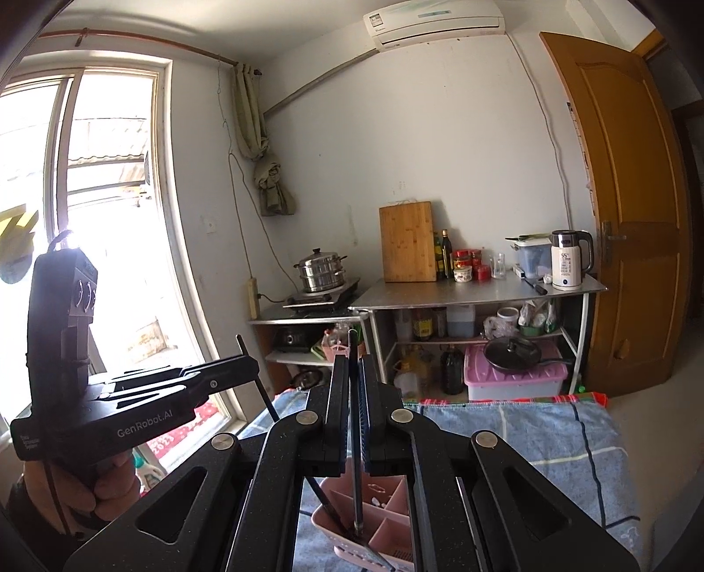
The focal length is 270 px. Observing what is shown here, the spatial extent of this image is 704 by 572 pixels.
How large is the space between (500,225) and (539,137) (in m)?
0.588

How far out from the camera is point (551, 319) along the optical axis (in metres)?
1.128

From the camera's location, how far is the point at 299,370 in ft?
5.529

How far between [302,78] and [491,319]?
192.5 cm

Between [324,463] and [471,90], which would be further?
[471,90]

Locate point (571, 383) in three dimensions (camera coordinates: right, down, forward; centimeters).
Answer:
(106.1, 42.0, 92.5)

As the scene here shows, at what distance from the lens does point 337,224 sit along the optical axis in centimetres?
163.2

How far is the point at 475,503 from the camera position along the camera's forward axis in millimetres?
50

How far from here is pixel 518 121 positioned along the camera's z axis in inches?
40.34

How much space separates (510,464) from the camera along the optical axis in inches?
2.04

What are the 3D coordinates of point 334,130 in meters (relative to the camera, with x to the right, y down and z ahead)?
(-0.099, -1.023, 1.451)

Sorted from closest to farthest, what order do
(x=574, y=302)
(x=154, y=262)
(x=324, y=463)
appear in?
(x=324, y=463)
(x=574, y=302)
(x=154, y=262)

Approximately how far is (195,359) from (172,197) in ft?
2.903

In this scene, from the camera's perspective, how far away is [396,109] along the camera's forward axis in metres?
1.278

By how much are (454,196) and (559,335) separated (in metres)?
0.952

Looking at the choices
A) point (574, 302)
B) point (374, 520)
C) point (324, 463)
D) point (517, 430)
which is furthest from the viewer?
point (574, 302)

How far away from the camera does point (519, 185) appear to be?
3.763 feet

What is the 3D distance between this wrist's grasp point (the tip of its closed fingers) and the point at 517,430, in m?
0.438

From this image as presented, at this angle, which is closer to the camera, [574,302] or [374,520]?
[374,520]

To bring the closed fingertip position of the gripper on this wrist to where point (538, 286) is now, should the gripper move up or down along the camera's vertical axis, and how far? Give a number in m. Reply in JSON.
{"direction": "up", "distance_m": 0.076}

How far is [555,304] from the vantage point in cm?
113.3

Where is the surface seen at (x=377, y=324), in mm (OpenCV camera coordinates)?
(128, 132, 1256)

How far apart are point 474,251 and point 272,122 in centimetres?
157.1

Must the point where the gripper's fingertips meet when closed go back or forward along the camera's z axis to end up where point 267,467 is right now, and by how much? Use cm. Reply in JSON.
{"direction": "back", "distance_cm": 7.3}

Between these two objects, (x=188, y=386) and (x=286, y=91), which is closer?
(x=188, y=386)

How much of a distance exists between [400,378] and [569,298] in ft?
3.452

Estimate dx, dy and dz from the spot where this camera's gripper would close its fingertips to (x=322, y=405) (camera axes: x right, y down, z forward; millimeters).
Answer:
(-11, 1, -43)
